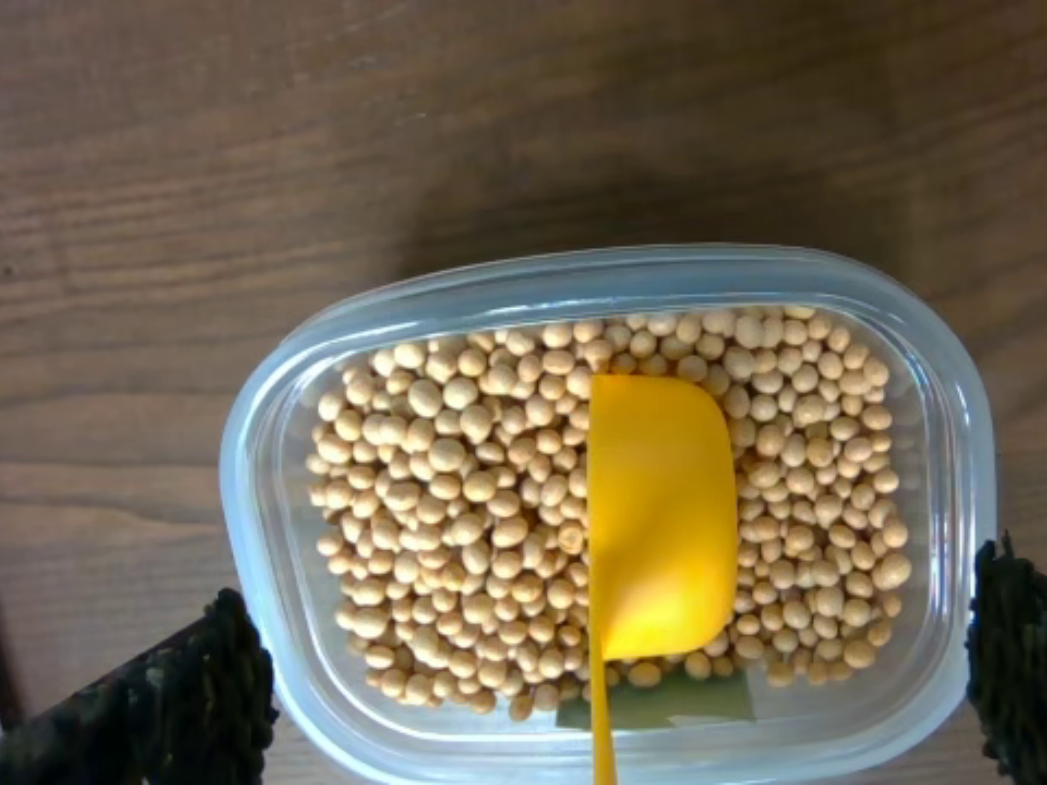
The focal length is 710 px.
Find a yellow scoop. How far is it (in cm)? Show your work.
Pixel: (666, 537)
Opposite edges: (589, 580), (733, 578)
Span in the image = √((733 - 589)² + (580 - 578)²) = 144 px
Real span ≈ 3.1 cm
Distance = focal length × real span / span in the image = 710 × 3.1 / 144 = 15.3 cm
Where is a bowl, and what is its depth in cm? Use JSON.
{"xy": [834, 729], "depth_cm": 16.1}
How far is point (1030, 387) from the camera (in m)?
0.207
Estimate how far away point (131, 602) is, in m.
0.246
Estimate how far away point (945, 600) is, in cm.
15.4
